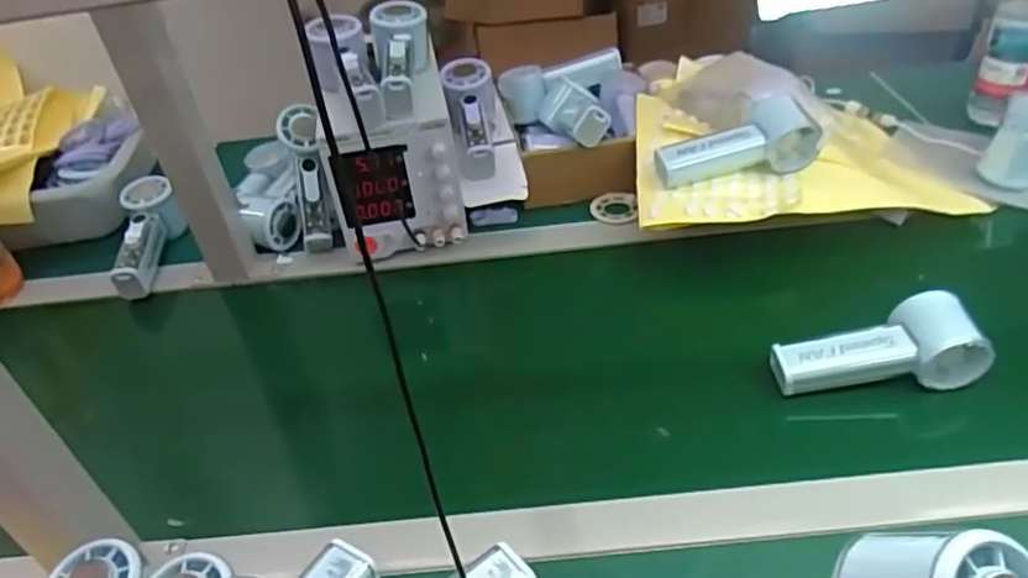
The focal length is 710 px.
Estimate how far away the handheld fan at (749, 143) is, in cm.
69.4
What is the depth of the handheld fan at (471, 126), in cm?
79.2
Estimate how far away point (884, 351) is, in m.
0.53
